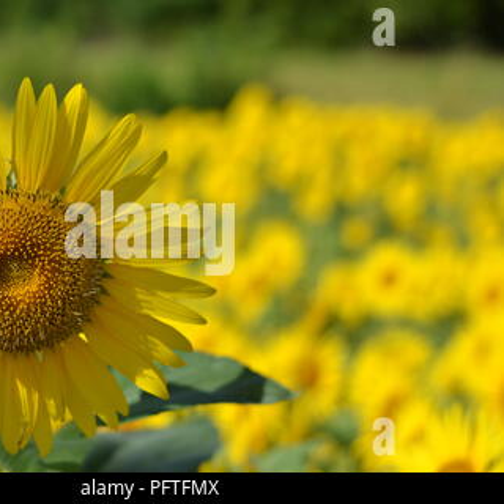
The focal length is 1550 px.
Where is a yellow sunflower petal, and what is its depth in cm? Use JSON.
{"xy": [66, 139], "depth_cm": 72.0}
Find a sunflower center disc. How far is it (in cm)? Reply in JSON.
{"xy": [14, 273], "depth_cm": 73.8}
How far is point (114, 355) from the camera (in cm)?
73.3
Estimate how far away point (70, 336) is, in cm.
74.6
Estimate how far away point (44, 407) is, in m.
0.733
